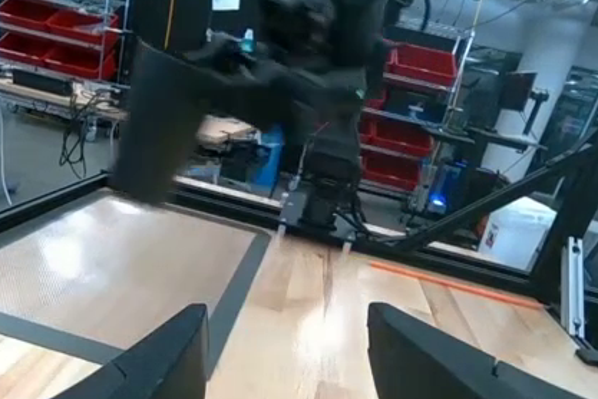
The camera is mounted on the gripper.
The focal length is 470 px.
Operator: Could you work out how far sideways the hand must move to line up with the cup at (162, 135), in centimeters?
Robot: left by 8.6
